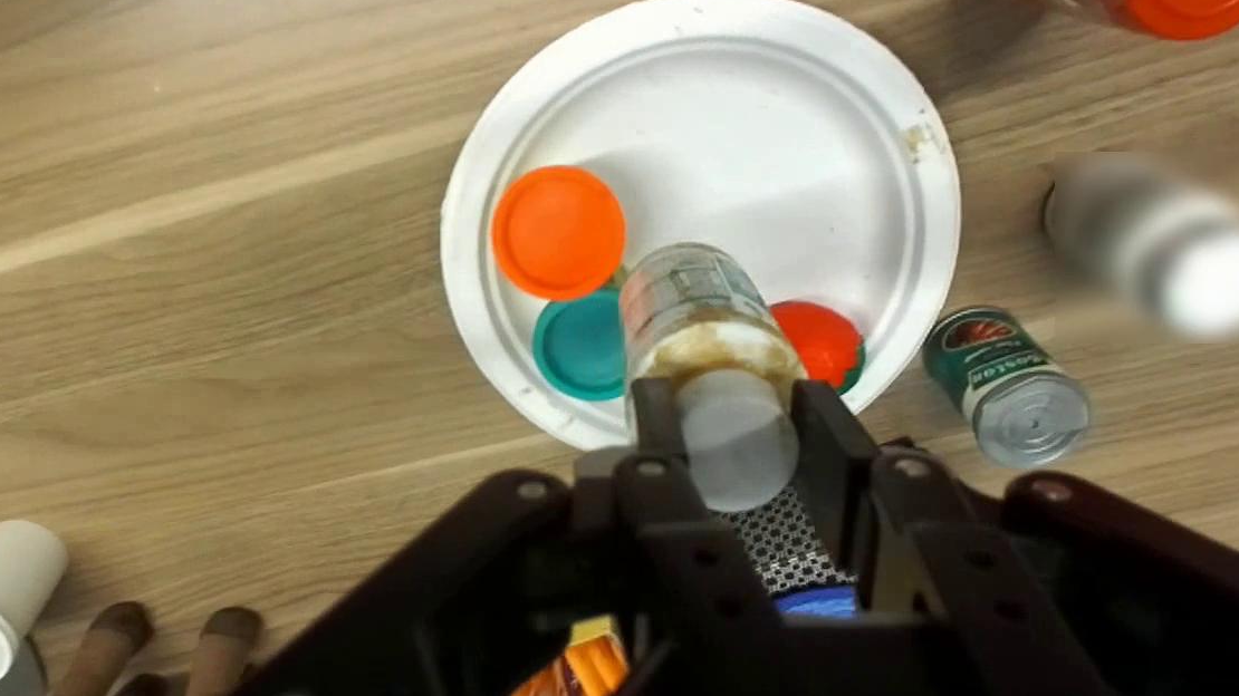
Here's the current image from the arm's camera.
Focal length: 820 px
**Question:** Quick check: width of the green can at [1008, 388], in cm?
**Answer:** ~4.5 cm.

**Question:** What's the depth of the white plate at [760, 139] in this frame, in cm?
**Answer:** ~34.5 cm.

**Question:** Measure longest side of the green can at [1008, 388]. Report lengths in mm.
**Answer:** ~76 mm.

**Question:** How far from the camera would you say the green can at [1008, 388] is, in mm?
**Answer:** ~327 mm.

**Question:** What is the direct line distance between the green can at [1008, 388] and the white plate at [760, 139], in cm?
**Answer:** ~14.2 cm.

